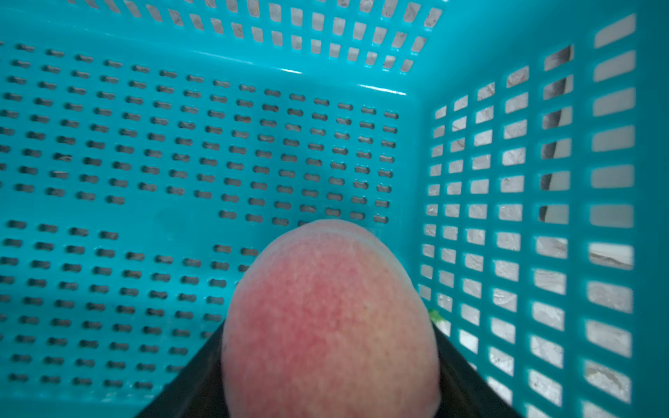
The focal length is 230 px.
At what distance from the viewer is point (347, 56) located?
136mm

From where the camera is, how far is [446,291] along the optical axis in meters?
0.13

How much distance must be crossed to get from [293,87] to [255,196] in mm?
66

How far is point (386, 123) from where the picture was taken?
14.9 centimetres

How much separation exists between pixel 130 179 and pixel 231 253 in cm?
6.7

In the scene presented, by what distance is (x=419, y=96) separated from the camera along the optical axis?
0.489 ft

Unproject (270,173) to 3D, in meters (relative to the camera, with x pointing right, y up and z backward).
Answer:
(-0.035, 0.014, -0.138)

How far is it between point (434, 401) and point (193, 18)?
0.19m

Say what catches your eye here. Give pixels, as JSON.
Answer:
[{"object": "teal basket", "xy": [507, 181]}, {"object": "tenth peach", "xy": [326, 289]}]

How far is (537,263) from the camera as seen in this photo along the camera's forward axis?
0.09m

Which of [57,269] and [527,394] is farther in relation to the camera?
[57,269]

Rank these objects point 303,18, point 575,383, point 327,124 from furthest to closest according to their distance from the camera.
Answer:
point 327,124, point 303,18, point 575,383

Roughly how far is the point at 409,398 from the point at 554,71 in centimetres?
11.8

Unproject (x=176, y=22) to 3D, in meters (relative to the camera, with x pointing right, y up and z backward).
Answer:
(-0.085, 0.091, -0.130)

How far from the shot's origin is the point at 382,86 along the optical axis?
148 millimetres

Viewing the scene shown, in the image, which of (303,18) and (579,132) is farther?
(303,18)

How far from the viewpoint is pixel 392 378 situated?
0.211 ft

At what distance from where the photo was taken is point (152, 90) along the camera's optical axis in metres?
0.13
